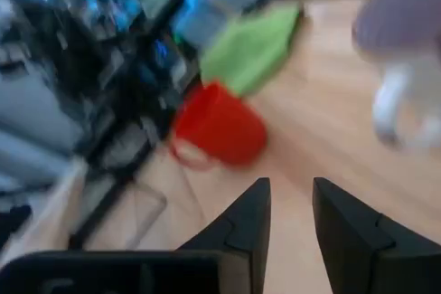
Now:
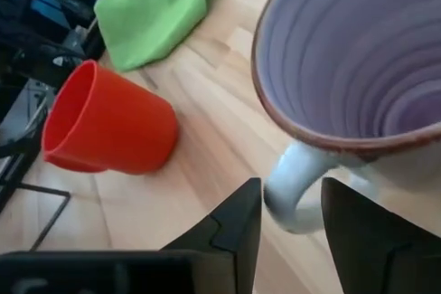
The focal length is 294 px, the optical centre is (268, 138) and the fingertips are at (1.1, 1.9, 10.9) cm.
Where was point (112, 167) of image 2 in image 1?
[220, 158]
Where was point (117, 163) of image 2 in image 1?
[225, 155]
